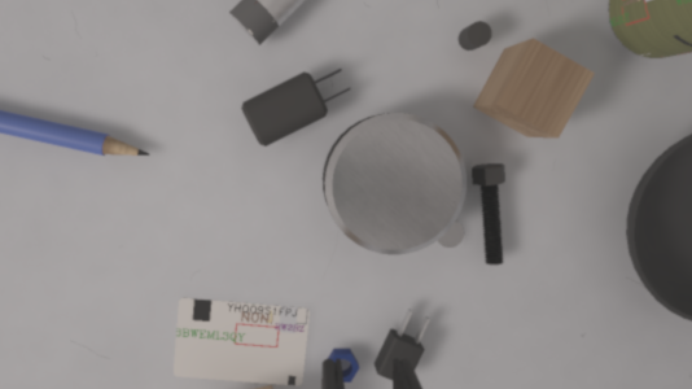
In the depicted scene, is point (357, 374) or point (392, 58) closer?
point (392, 58)

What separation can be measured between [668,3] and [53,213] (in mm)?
378

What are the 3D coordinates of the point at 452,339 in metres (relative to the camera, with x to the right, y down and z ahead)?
(0.072, 0.098, 0.369)

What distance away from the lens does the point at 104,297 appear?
0.343 m

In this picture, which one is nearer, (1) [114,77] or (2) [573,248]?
(1) [114,77]

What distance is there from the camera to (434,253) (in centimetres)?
36.1

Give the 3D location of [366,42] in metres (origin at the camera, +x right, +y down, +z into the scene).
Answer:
(0.012, -0.096, 0.339)

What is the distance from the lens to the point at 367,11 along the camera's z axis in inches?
13.26

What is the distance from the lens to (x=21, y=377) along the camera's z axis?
13.53 inches

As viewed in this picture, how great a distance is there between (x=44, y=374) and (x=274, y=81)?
243mm

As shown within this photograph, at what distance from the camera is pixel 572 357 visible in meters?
0.380

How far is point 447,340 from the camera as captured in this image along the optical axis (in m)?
0.369

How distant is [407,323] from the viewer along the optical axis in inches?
14.37

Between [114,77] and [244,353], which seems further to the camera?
[244,353]

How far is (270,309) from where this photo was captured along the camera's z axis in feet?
1.160

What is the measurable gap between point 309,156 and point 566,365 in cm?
22.9

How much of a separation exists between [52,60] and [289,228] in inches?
7.08

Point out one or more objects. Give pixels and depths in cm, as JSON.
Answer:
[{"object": "block", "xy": [533, 90], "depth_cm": 31.1}, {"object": "bolt", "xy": [490, 208], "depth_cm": 34.6}, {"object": "can", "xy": [394, 183], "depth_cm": 31.6}, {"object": "nut", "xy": [349, 357], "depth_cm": 35.3}, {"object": "card", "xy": [240, 341], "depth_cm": 35.4}, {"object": "charger", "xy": [399, 348], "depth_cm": 34.8}]
